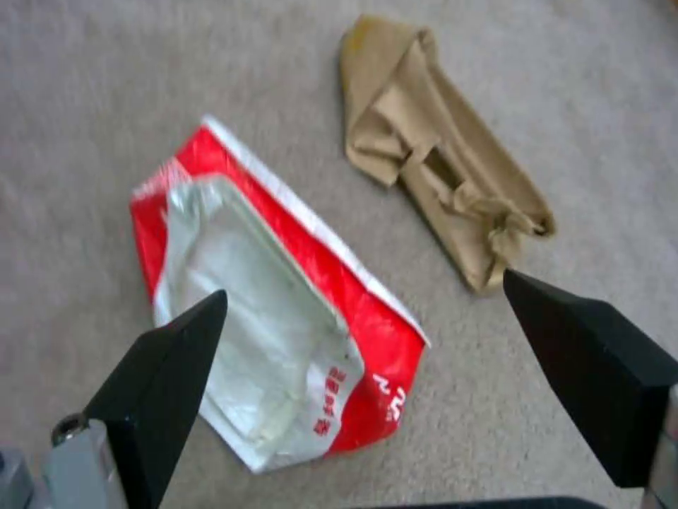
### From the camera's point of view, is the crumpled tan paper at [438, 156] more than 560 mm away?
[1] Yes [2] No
2

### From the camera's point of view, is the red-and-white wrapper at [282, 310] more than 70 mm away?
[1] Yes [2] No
1

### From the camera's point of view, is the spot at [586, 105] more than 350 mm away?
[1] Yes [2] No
1

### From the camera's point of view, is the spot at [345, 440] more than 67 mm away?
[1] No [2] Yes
2

